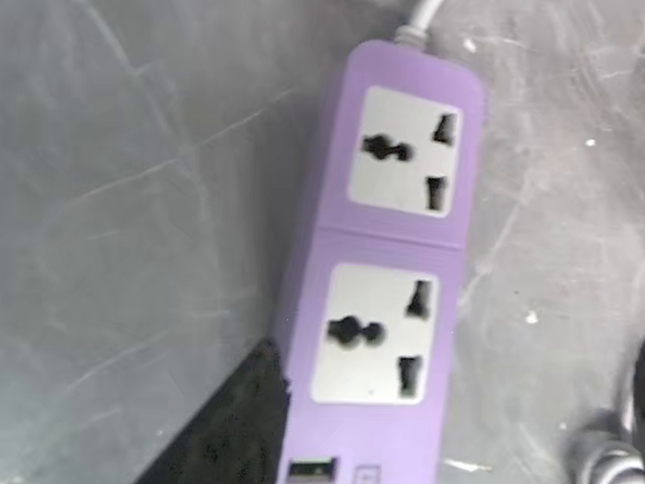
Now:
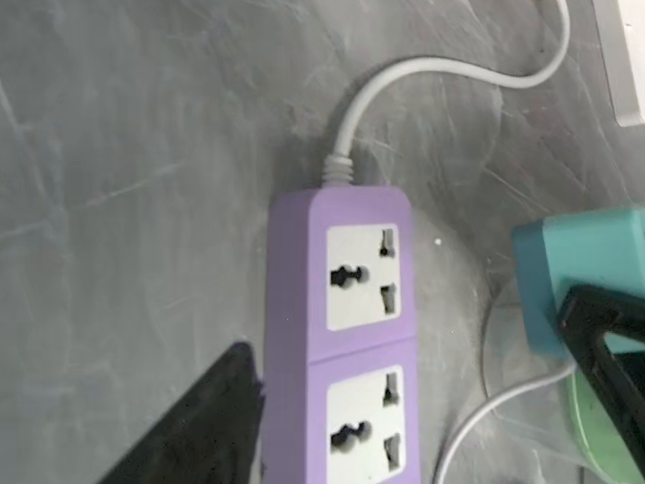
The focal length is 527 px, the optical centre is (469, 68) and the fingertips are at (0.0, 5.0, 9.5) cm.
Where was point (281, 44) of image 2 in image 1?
out of view
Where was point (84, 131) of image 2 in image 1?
[195, 67]
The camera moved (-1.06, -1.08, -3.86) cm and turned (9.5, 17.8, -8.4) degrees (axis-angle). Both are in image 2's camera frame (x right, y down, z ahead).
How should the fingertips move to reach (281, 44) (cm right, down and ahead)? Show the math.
In image 1: out of view, so can't triangulate
Estimated depth: about 23.0 cm
Right of the camera = (x - centre x) * depth / focal length = (281 - 469) * 23.0 / 527 = -8.2 cm
Down from the camera = (y - centre y) * depth / focal length = (44 - 68) * 23.0 / 527 = -1.0 cm
From the fingertips = (right, down, depth) - fingertips = (-8.2, -1.0, 23.0) - (0.0, 5.0, 9.5) = (-8.2, -6.0, 13.5) cm
Would closing now pinch that exact spot? no
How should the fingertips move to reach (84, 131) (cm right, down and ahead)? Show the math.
In image 1: (195, 67)
Lens distortion: small
With the camera's turn undone = (195, 67) rotated by (-9.5, -17.8, 8.4) degrees = (-69, 101)
Disparity in x = -69 - 84 = -153 px
Pixels from centre = -69 - 469 = -538 px
Depth = (focal length * move right - pixels from centre * move ahead) / disparity = (527 * (-1.06) - (-538) * (-3.86)) / (-153) = (-558.62 - 2076.68) / (-153) = -2635.3 / (-153) = 17.2 cm
Right of the camera: about -12.5 cm
Down from the camera: about 1.9 cm
From the fingertips = (right, down, depth) - fingertips = (-12.5, 1.9, 17.2) - (0.0, 5.0, 9.5) = (-12.5, -3.1, 7.7) cm
Would closing now pinch that exact spot? no
